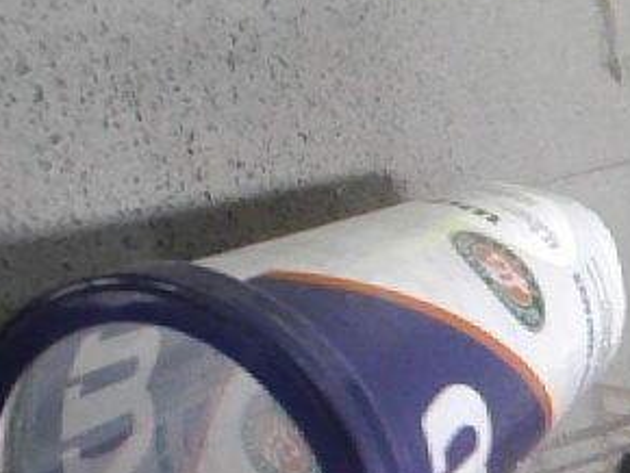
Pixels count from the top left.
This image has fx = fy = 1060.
lens-to-spot at (535, 259) distance: 24.8 cm
distance from camera to the spot at (339, 350): 15.8 cm
the spot at (435, 233)/the spot at (385, 404) closer to camera: The spot at (385, 404)
the spot at (40, 22) z distance from camera: 22.7 cm
further back: the spot at (227, 70) or the spot at (101, 66): The spot at (227, 70)
